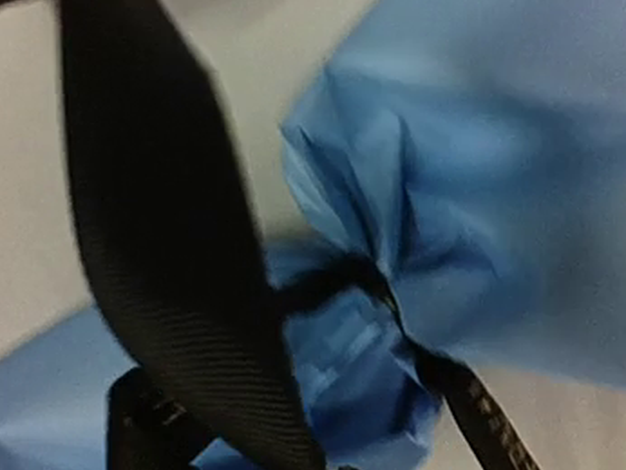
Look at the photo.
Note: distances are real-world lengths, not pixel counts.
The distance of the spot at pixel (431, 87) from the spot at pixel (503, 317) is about 0.05 m.
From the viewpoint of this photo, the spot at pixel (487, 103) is 0.13 m away.
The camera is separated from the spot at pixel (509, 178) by 0.14 m.
